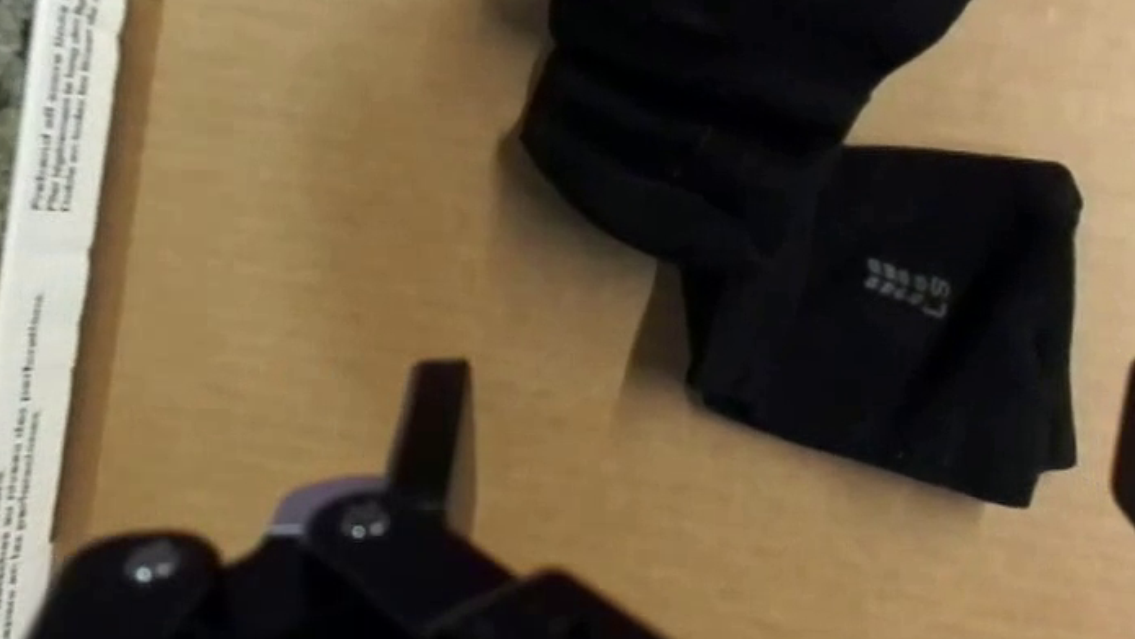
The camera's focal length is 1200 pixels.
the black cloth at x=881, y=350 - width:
9.8cm
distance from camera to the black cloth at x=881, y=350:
31.3cm
